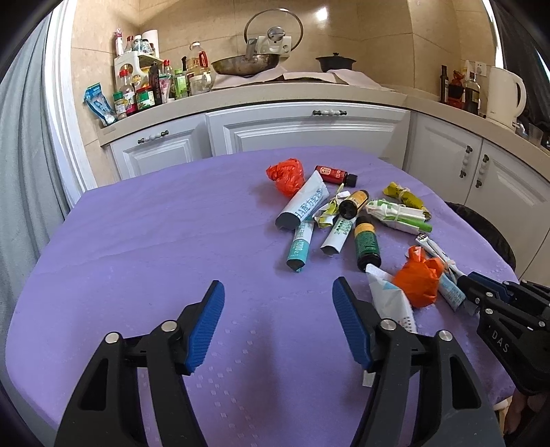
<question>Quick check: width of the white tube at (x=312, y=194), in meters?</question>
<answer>Approximately 0.031 meters.</answer>
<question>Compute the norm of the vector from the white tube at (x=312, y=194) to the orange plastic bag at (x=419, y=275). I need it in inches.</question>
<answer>Looks like 6.3 inches.</answer>
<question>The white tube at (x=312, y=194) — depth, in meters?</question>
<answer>0.255 meters from the camera.</answer>
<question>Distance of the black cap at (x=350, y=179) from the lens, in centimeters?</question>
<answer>Roughly 31.6 centimeters.</answer>
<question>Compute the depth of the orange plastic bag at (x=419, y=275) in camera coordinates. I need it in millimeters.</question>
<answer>About 132 millimeters.</answer>
